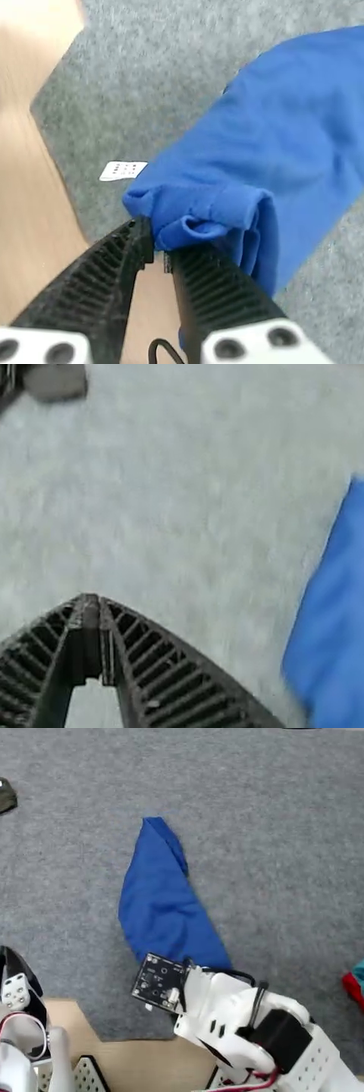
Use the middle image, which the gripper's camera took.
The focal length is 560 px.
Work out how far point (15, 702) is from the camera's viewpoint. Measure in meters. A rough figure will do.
0.09 meters
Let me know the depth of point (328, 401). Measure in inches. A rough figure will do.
18 inches
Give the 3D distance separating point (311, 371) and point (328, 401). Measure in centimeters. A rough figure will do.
4 centimeters
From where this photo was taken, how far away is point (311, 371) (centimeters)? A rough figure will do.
49 centimeters
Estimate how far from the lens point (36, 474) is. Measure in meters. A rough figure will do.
0.38 meters
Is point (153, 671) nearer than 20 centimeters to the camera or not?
yes
